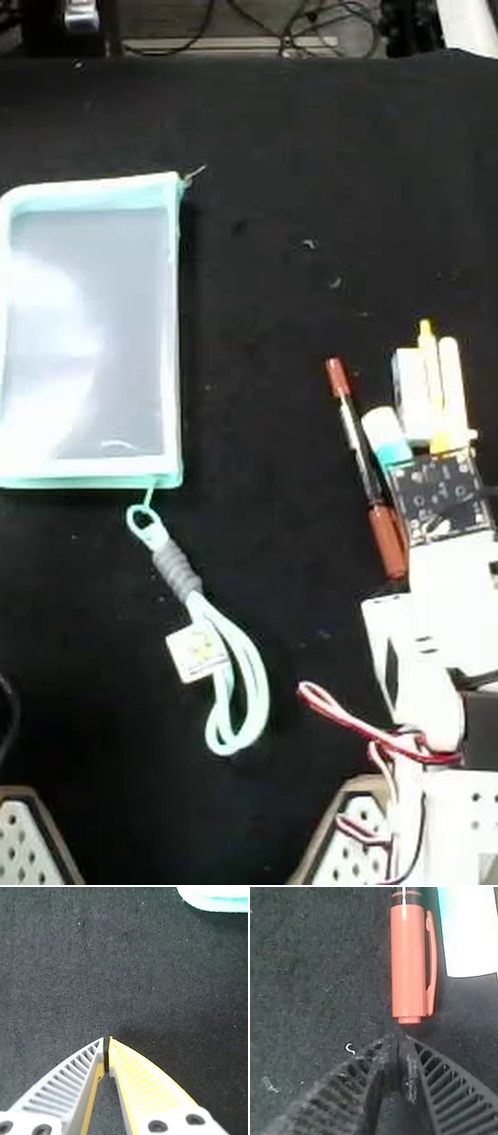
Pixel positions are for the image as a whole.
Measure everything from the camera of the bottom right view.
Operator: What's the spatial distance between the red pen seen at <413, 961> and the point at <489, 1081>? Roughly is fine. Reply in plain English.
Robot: Straight line: 5 centimeters.
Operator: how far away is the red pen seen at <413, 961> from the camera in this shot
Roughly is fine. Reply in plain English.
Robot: About 13 centimeters from the camera.
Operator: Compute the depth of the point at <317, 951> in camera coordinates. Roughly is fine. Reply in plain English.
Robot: That's 14 centimeters.
